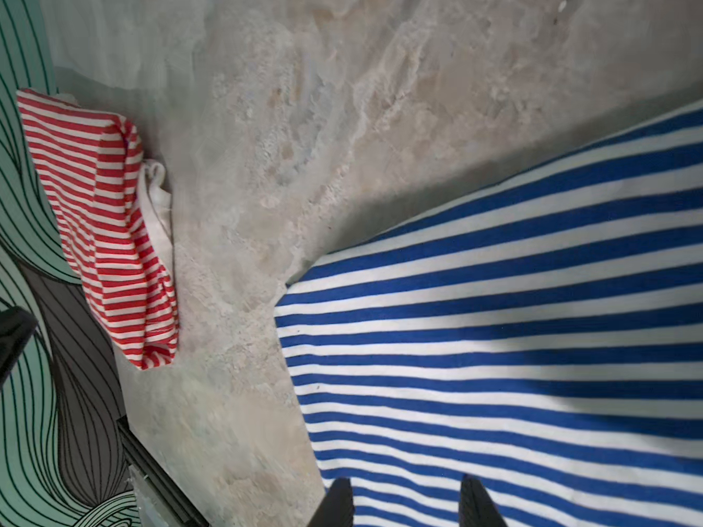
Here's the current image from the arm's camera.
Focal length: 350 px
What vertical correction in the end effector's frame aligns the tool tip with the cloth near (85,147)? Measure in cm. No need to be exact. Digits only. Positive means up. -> 6
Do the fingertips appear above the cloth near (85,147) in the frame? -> no
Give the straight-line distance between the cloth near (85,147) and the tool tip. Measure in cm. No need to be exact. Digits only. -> 34
